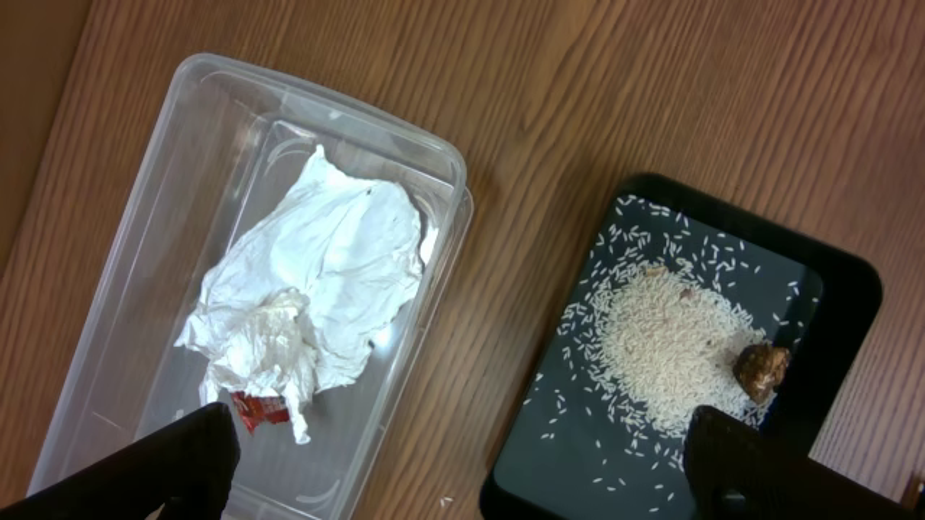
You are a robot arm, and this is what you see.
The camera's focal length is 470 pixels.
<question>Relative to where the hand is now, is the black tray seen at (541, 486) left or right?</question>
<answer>The black tray is positioned to the gripper's right.</answer>
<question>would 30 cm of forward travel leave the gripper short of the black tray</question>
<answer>No</answer>
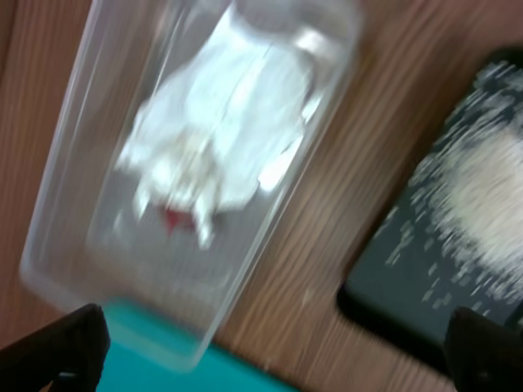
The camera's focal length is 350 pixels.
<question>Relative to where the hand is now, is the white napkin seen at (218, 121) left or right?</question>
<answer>The white napkin is positioned to the gripper's left.</answer>
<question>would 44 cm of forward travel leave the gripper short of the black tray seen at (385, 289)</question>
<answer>No</answer>
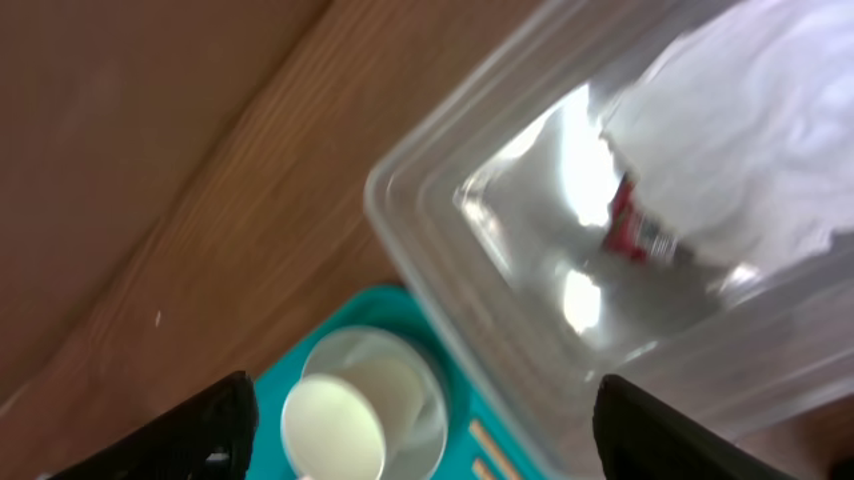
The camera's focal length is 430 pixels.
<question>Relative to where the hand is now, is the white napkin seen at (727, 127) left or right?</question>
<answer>The white napkin is positioned to the gripper's right.</answer>
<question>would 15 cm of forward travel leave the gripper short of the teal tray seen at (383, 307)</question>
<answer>Yes</answer>
